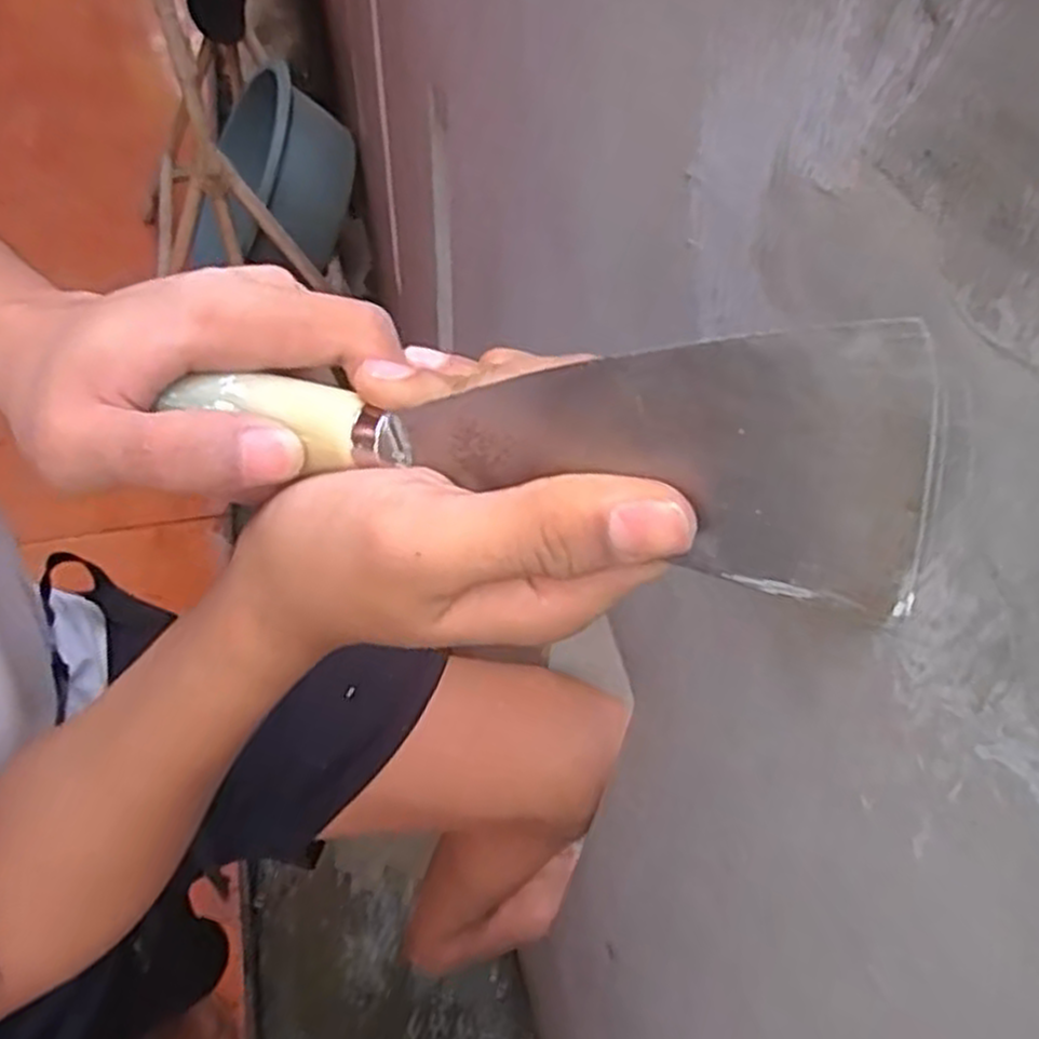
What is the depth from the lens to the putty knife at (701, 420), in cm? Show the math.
Edge pixels: (156, 401), (934, 401)
Real span across the view ≈ 17.4 cm
Span in pixels = 934 - 156 = 778 px
Focal length ≈ 860 px
Distance from the camera = focal length × real span / span in pixels = 860 × 17.4 / 778 = 19.2 cm
